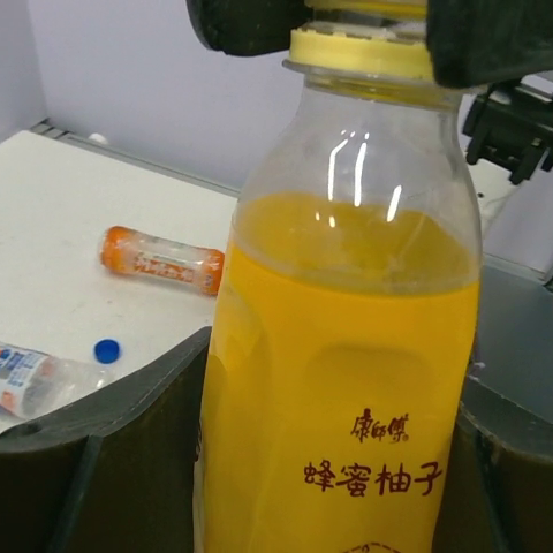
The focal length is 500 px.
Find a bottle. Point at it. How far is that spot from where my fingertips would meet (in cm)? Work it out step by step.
Where the fingertips would meet: pixel (310, 339), depth: about 14.9 cm
Bottle: pixel (16, 380), depth: about 51.1 cm
Ahead = object depth - fingertip depth = 51.1 - 14.9 = 36.2 cm
Right of the fingertips: about -31.7 cm
Down from the fingertips: about 8.4 cm
Distance = sqrt(ahead^2 + right^2 + down^2) = sqrt(36.2^2 + (-31.7)^2 + 8.4^2) = 48.8 cm
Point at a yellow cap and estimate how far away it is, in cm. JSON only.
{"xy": [332, 48], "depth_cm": 7.4}
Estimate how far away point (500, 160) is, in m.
0.485
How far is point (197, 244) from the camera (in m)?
0.800
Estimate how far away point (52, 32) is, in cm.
87.0
